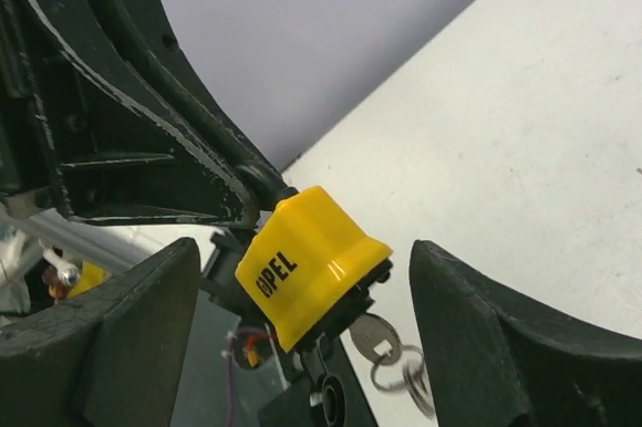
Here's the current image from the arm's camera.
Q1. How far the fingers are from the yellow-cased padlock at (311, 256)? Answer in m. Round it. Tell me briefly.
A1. The fingertips are 0.01m from the yellow-cased padlock at (311, 256).

